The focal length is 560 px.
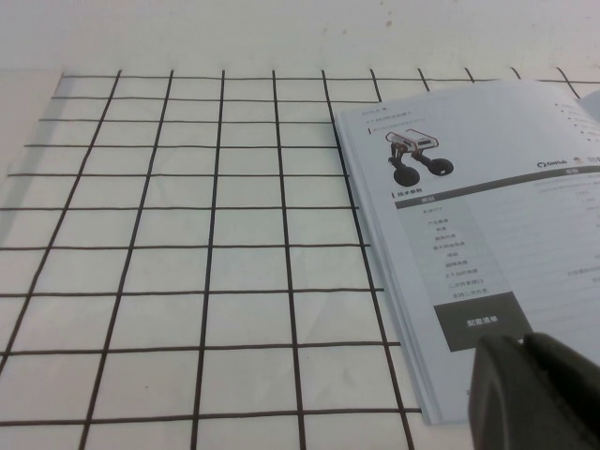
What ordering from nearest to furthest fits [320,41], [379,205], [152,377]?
[152,377] → [379,205] → [320,41]

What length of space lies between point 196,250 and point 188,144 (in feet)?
0.409

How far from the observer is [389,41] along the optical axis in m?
0.554

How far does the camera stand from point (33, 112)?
0.477 meters

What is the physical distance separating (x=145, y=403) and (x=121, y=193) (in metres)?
0.174

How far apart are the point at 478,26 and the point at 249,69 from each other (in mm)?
226

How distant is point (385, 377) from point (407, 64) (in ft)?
1.236

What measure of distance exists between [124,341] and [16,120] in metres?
0.262

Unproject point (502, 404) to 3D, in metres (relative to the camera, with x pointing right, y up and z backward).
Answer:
(0.033, -0.027, -0.091)

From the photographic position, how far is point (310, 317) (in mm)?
318

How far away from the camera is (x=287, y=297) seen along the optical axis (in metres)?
0.329

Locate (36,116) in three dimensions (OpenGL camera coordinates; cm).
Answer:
(-21.6, 9.6, -47.3)

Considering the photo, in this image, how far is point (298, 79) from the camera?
1.785 feet

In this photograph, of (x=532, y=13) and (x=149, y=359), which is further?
(x=532, y=13)

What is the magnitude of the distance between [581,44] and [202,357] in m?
0.508

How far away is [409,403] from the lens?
0.279 metres

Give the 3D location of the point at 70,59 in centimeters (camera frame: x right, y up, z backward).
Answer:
(-20.9, 16.1, -53.0)

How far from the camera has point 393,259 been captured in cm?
34.7

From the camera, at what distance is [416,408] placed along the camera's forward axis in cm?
27.7

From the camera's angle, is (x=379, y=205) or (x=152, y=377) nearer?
(x=152, y=377)

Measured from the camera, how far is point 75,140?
17.66 inches

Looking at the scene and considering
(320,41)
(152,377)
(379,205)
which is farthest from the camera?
(320,41)

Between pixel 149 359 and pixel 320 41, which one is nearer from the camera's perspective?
pixel 149 359
